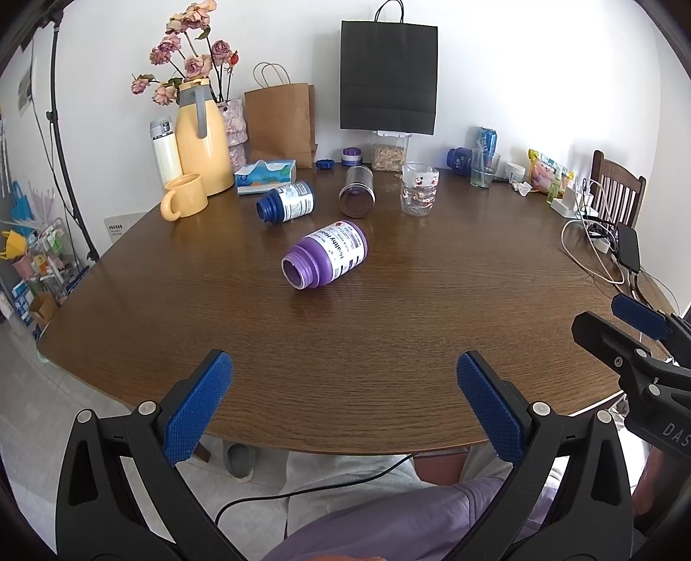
**Which object has the smaller footprint in reality, the purple bottle at pixel column 337, row 248 or the yellow jug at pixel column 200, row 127?**
the purple bottle

**Which is it in the photo: is the purple bottle at pixel column 337, row 248 to the left or to the right of the yellow mug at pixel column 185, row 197?**
right

**To place the purple bottle at pixel column 337, row 248 at the yellow jug, would a person move it down or up in the picture?**
up

**Taking the yellow jug as the reference point, is the purple bottle at pixel column 337, row 248 to the right or to the left in the picture?**
right

**What is the depth of the purple bottle at pixel column 337, row 248 relative to the yellow mug, as seen from the camera: closer or farther?**
closer

**Which is it for the yellow jug to reach the purple bottle at pixel column 337, row 248: farther from the camera, or closer to it?**
closer

**What is the camera-frame offset (left/right, up/down, forward/back) of the blue-capped bottle at pixel column 284, row 203 relative to the yellow jug at pixel column 200, row 127?**
right: 22.1 cm; down: 21.0 cm; back: 3.7 cm

